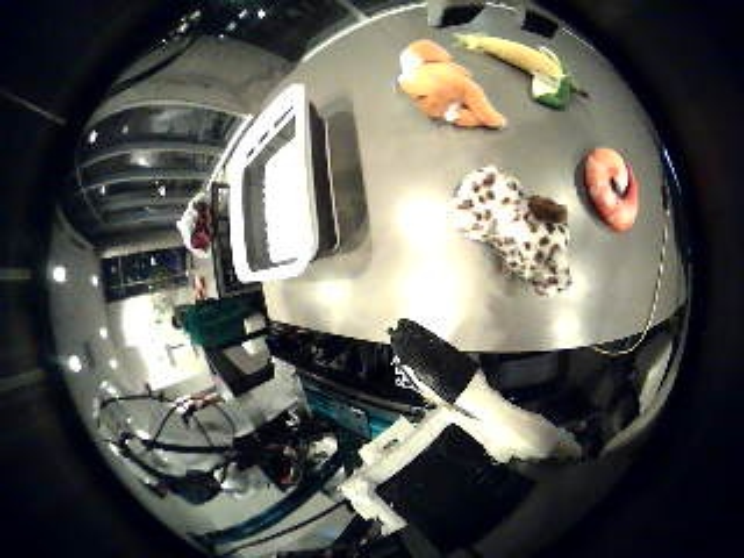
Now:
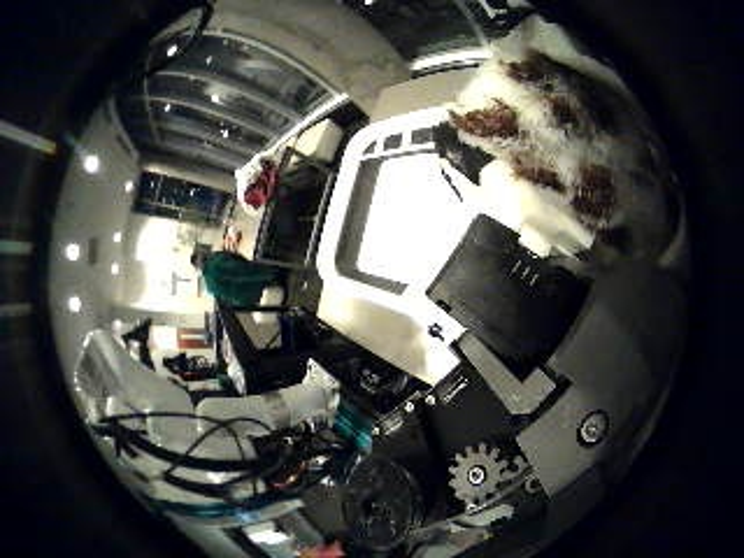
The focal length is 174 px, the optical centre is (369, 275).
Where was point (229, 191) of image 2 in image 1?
[183, 245]
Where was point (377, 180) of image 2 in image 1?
[265, 176]
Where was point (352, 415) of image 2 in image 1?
[318, 393]
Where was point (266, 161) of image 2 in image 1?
[200, 204]
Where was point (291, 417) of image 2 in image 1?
[265, 409]
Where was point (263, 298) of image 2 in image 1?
[247, 329]
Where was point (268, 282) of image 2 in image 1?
[247, 313]
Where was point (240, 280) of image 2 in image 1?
[221, 320]
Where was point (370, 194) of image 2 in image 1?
[261, 190]
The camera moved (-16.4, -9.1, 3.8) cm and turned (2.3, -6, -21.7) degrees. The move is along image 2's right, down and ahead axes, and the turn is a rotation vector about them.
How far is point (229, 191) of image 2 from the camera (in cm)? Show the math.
In image 1: (183, 245)
Lens distortion: too large to triangulate
Depth by eye: about 419.8 cm
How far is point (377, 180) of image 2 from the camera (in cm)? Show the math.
In image 1: (265, 176)
Lens distortion: too large to triangulate
Depth by eye: about 42.7 cm
